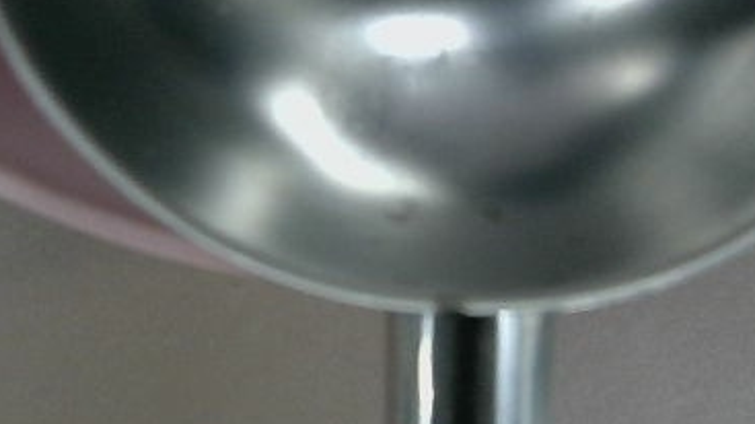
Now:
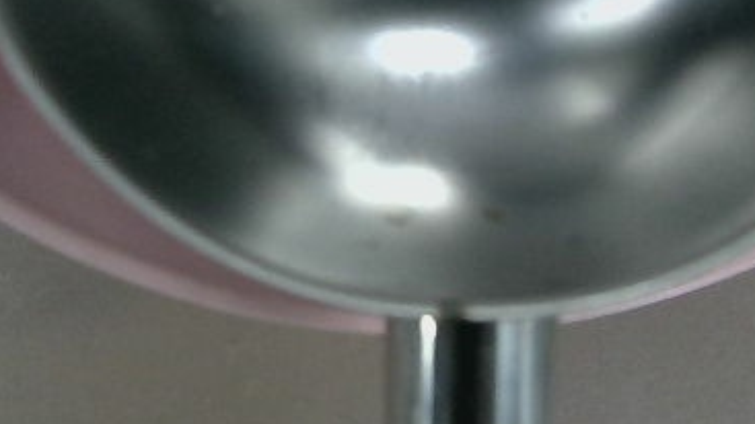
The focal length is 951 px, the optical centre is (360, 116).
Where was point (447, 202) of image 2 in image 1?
moved
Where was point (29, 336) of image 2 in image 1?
[22, 280]
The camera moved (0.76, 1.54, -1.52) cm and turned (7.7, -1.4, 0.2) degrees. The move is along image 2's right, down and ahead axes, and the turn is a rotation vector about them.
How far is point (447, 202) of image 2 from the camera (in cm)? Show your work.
Match in image 1: it moved, so can't triangulate
Depth by eye ≈ 10.4 cm
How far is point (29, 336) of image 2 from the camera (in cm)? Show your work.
Match in image 1: (22, 280)
Lens distortion: small
Without the rotation = (22, 280) rotated by (-7.7, 1.4, -0.2) degrees = (38, 415)
Disparity in y = 415 − 336 = 79 px
Pixels from centre = 415 − 116 = 299 px
Depth = (focal length × move down − pixels from centre × move ahead) ÷ disparity = (951 × 1.54 − 299 × (-1.52)) ÷ 79 = (1464.54 − (-454.48)) ÷ 79 = 1919.02 ÷ 79 = 24.3 cm
